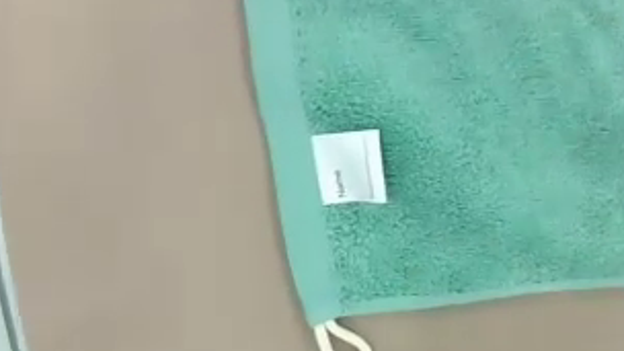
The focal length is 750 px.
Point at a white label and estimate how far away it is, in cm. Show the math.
Location: (349, 165)
Endpoints: (344, 134), (353, 201)
Size in pixels = √((353 - 344)² + (201 - 134)²) = 68 px
Actual size ≈ 2.9 cm
Depth = focal length × actual size / size in pixels = 750 × 2.9 / 68 = 32.0 cm
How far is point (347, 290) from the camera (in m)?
0.335
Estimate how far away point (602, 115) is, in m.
0.322
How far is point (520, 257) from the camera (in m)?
0.336
